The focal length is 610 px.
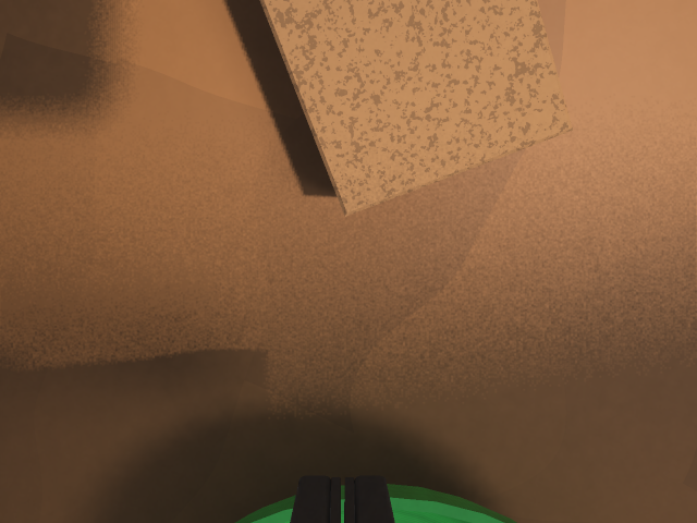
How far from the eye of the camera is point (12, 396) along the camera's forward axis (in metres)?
0.17

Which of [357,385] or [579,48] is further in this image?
[357,385]

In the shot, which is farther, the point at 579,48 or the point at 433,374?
the point at 433,374

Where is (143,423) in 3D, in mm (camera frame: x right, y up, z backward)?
(-57, -45, -171)

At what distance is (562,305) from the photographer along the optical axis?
16.2 centimetres

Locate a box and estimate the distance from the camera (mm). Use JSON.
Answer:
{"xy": [417, 87], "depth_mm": 124}

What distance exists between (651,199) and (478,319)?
53 mm

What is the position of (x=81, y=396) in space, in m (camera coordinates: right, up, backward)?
(-0.073, -0.037, -0.168)

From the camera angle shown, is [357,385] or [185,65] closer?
[185,65]

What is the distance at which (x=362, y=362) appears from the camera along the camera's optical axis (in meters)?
0.17

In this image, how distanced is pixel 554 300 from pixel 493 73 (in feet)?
0.22

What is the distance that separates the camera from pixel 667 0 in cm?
14.2

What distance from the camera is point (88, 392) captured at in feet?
0.55

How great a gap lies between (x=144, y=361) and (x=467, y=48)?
114mm

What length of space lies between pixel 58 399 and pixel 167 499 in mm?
42

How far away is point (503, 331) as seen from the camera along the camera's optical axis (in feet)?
0.54

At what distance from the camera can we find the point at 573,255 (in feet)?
0.52

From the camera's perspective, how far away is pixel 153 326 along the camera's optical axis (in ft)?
0.54
